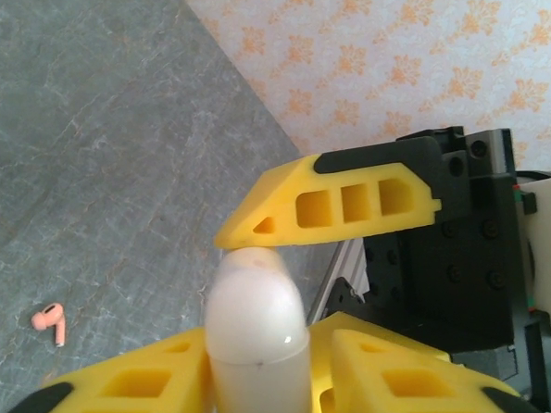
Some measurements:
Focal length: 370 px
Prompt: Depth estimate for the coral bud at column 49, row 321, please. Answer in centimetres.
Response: 26.9 centimetres.

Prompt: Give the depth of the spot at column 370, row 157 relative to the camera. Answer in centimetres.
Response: 10.6 centimetres.

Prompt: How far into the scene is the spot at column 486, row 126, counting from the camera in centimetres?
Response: 61.2 centimetres.

